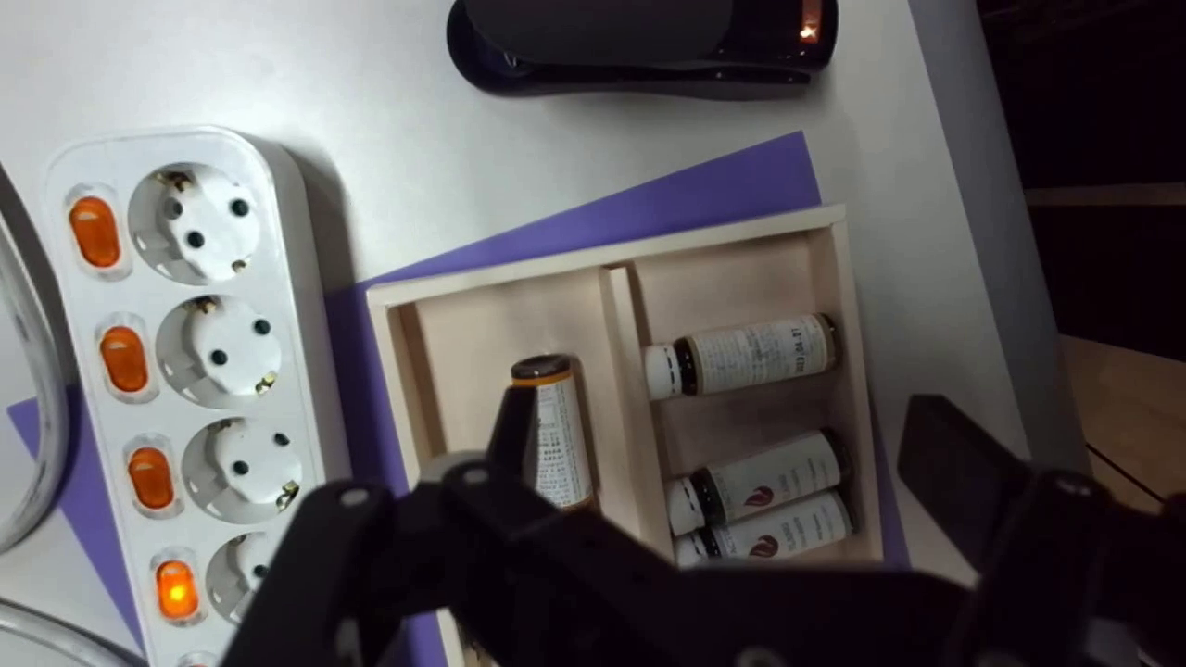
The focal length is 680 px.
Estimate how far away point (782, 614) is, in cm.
8.6
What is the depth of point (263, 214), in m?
0.23
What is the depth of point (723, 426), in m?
0.29
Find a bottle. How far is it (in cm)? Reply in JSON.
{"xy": [726, 492], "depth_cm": 27.6}
